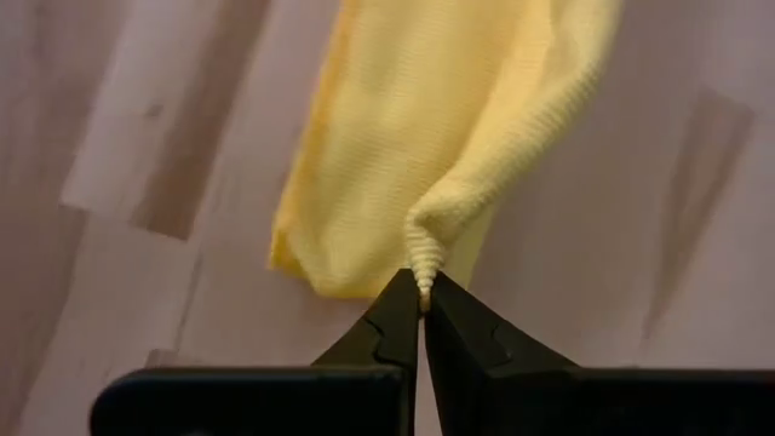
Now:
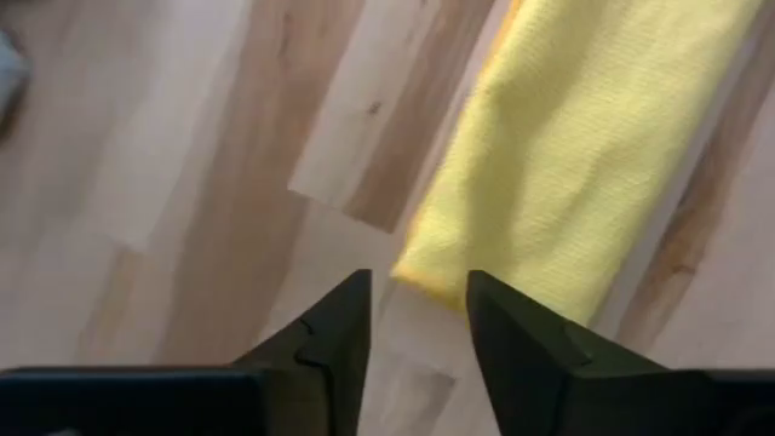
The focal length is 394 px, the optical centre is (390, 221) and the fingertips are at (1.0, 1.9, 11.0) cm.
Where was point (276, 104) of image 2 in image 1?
[35, 109]
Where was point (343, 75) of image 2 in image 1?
[115, 78]
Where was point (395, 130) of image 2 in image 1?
[179, 133]
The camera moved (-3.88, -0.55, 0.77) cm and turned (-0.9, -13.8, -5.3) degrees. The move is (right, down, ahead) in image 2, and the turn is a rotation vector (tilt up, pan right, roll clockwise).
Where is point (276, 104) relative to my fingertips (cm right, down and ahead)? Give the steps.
Match in image 1: (35, 109)
Lens distortion: small
With the camera's turn undone = (35, 109) rotated by (0.9, 13.8, 5.3) degrees = (187, 97)
Shift in x = 187 − 276 = -89 px
Pixels from centre = 187 − 390 = -203 px
Depth = (focal length × move right − pixels from centre × move ahead) / shift = (394 × (-3.88) − (-203) × 0.77) / (-89) = (-1528.72 − (-156.31)) / (-89) = -1372.41 / (-89) = 15.4 cm
Right of the camera = (x − centre x) × depth / focal length = (276 − 390) × 15.4 / 394 = -4.5 cm
Down from the camera = (y − centre y) × depth / focal length = (104 − 221) × 15.4 / 394 = -4.6 cm
From the fingertips = (right, down, depth) − fingertips = (-4.5, -4.6, 15.4) − (1.0, 1.9, 11.0) = (-5.5, -6.5, 4.4) cm
Between the fingers? no
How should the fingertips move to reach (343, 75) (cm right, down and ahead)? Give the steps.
Match in image 1: (115, 78)
Lens distortion: small
With the camera's turn undone = (115, 78) rotated by (0.9, 13.8, 5.3) degrees = (249, 70)
Shift in x = 249 − 343 = -94 px
Pixels from centre = 249 − 390 = -141 px
Depth = (focal length × move right − pixels from centre × move ahead) / shift = (394 × (-3.88) − (-141) × 0.77) / (-94) = (-1528.72 − (-108.57)) / (-94) = -1420.15 / (-94) = 15.1 cm
Right of the camera = (x − centre x) × depth / focal length = (343 − 390) × 15.1 / 394 = -1.8 cm
Down from the camera = (y − centre y) × depth / focal length = (75 − 221) × 15.1 / 394 = -5.6 cm
From the fingertips = (right, down, depth) − fingertips = (-1.8, -5.6, 15.1) − (1.0, 1.9, 11.0) = (-2.8, -7.5, 4.1) cm
Between the fingers? no
